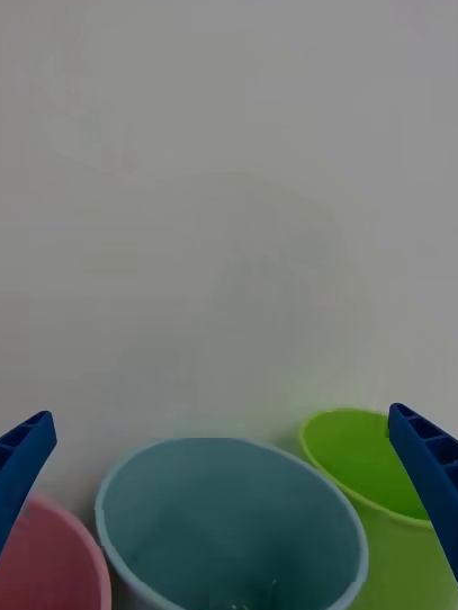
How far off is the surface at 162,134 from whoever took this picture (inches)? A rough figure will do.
11 in

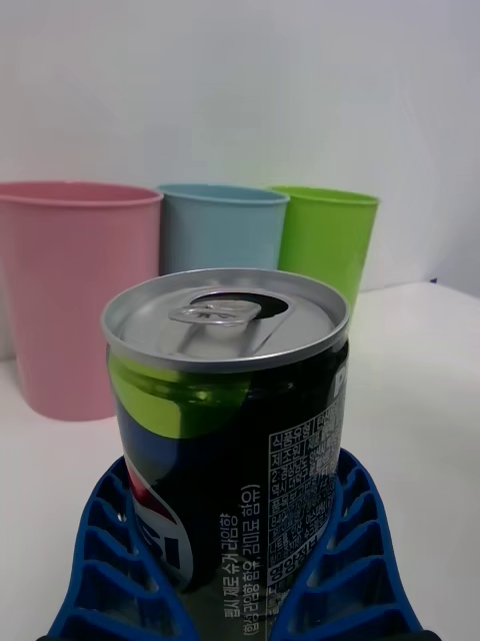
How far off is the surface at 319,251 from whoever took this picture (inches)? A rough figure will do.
21 in

